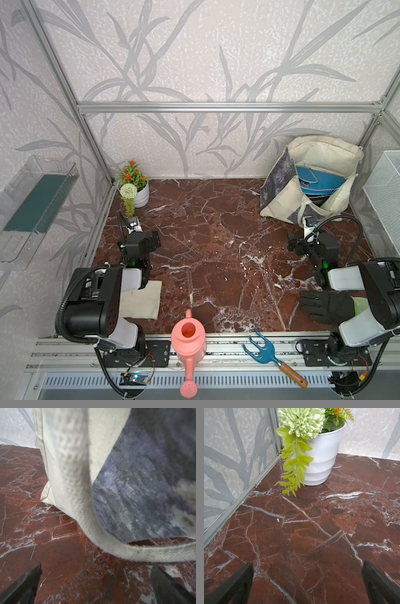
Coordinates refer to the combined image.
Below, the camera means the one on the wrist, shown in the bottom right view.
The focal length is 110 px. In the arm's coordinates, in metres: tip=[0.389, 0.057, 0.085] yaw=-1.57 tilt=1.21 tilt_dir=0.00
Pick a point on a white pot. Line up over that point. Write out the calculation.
White pot: at (322, 458)
Going straight down, the gripper lands at: (308, 584)
Gap right in the image: about 0.030 m
Gap up in the image: about 0.177 m
Image right, in the arm's axes = (cos(yaw), sin(yaw)) = (cos(-1.57), sin(-1.57)) = (0.001, -1.000)
Image up, in the arm's axes = (-sin(yaw), cos(yaw)) = (1.000, 0.001)
Move = gap right * image right + gap up * image up = 0.030 * (0.001, -1.000) + 0.177 * (1.000, 0.001) = (0.177, -0.030) m
Goal = tip + move = (0.389, 0.057) + (0.177, -0.030) = (0.566, 0.027) m
Distance to move = sqrt(0.177^2 + (-0.030)^2) = 0.180 m
Lined up to begin with (within 0.02 m)? 0.180 >= 0.02, so no
